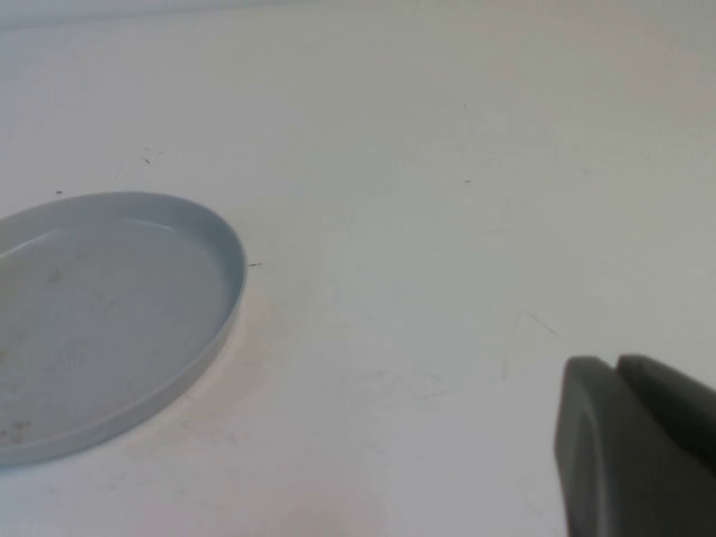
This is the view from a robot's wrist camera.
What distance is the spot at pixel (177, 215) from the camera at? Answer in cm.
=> 38.5 centimeters
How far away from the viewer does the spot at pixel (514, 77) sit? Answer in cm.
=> 52.3 centimeters
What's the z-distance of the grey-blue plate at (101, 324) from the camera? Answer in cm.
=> 32.7 centimeters
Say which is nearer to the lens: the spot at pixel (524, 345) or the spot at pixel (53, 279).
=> the spot at pixel (524, 345)
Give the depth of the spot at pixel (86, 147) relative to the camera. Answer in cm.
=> 46.8 centimeters
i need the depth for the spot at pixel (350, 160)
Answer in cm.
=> 43.9 centimeters
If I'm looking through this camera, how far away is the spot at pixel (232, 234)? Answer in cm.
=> 36.1 centimeters
